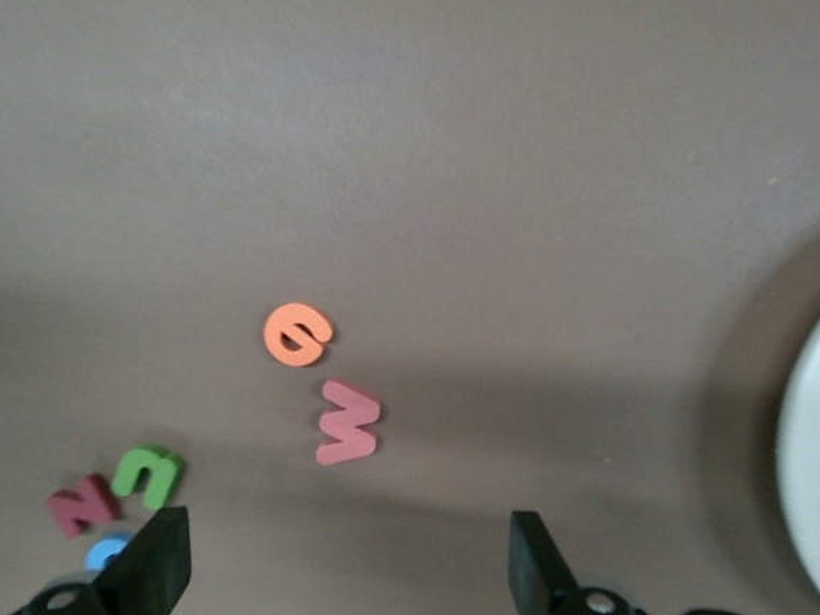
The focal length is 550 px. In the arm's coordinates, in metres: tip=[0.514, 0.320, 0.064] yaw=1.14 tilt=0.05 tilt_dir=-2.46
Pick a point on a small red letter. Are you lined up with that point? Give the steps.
Small red letter: pixel (82, 505)
Where the gripper would land: (370, 454)
Offset right in the picture ≈ -0.126 m
Offset up in the picture ≈ -0.024 m
Picture right, in the arm's axes = (cos(yaw), sin(yaw)) = (cos(1.14), sin(1.14)) = (0.418, 0.909)
Picture up, in the arm's axes = (-sin(yaw), cos(yaw)) = (-0.909, 0.418)
Move = offset right × picture right + offset up × picture up = -0.126 × (0.418, 0.909) + (-0.024) × (-0.909, 0.418) = (-0.031, -0.125) m
Goal = tip + move = (0.514, 0.320) + (-0.031, -0.125) = (0.483, 0.195) m
Length of the move = √((-0.031)² + (-0.125)²) = 0.129 m
Lined up (within 0.02 m)? 0.129 ≥ 0.02, so no
